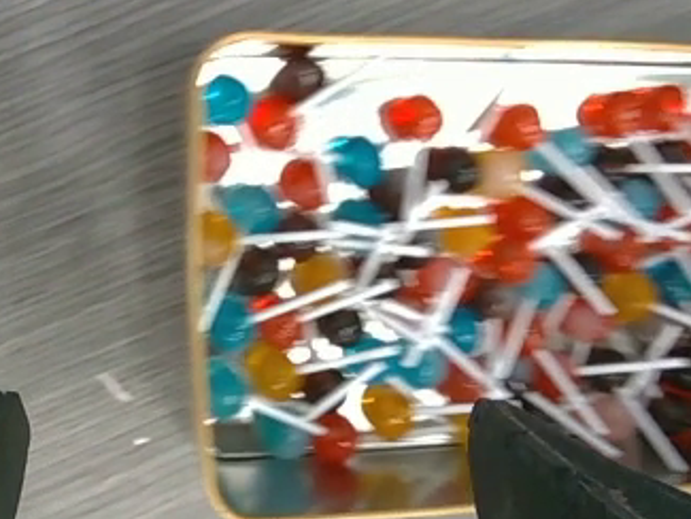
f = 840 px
Prompt: How much distance separates the camera from the surface at (258, 471)?
A. 6.4 inches B. 9.2 inches C. 13.4 inches
Response: B.

Prompt: Tell which is farther away: the surface at (594, 498) or the surface at (636, 354).
A. the surface at (594, 498) B. the surface at (636, 354)
Response: B.

Prompt: Could you work out the distance between the surface at (594, 498) and the surface at (258, 471)?
A. 14.9 inches B. 6.0 inches C. 3.8 inches D. 9.4 inches
Response: B.

Prompt: How far away does the surface at (464, 22) sit from the point where this was shot?
A. 1.5 inches B. 2.8 inches C. 9.7 inches D. 5.2 inches
Response: C.

Prompt: Depth reading at the surface at (513, 309)?
A. 9.7 inches B. 2.6 inches C. 5.0 inches
Response: A.

Prompt: What's the camera's distance to the surface at (15, 137)?
A. 1.9 inches B. 0.9 inches C. 8.5 inches D. 4.0 inches
Response: C.

